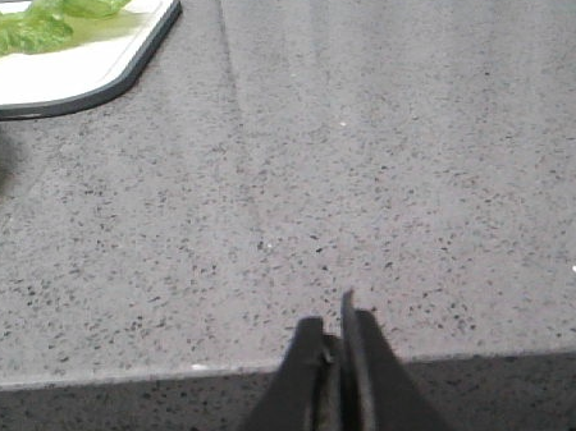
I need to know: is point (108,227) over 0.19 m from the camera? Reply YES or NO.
YES
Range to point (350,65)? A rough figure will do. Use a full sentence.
The distance from the camera to point (350,65) is 40 cm.
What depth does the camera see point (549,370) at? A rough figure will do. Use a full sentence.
Measured from the camera, point (549,370) is 19 cm away.
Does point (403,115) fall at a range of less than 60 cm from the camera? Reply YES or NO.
YES
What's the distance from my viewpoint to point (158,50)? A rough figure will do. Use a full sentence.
From where the picture was taken, point (158,50) is about 46 cm away.
